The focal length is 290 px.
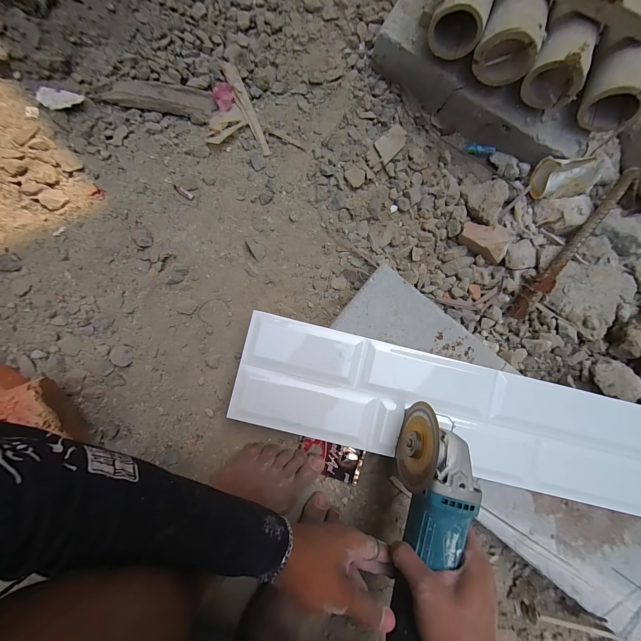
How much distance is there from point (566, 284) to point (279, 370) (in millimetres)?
471

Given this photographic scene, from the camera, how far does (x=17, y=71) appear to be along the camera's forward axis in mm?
386

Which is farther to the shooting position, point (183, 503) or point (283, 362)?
point (283, 362)

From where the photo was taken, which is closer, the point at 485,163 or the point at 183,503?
the point at 183,503

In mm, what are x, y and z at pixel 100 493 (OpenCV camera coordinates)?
(-141, 112, 186)

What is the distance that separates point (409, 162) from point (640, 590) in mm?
724

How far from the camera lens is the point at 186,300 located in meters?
0.435

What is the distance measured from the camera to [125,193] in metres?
0.425

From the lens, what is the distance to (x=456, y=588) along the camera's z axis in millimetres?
289

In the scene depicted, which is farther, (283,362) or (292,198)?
(292,198)

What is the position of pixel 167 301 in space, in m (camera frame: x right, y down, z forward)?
(-0.229, -0.029, 0.432)

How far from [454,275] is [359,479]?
1.216 feet

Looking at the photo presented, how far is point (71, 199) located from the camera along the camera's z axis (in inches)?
16.05

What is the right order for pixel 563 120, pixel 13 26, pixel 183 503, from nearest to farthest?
pixel 183 503 → pixel 13 26 → pixel 563 120

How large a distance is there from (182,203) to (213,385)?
284 millimetres

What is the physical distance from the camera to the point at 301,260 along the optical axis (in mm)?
477

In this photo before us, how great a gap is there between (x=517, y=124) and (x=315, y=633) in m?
0.858

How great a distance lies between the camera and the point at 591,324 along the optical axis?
447 mm

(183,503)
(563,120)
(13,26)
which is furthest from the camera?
(563,120)

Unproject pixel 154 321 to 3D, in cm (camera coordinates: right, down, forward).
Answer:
(-24.2, 0.2, 42.3)

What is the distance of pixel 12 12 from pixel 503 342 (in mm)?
812

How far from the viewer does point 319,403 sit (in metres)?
0.394

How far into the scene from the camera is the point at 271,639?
358 millimetres
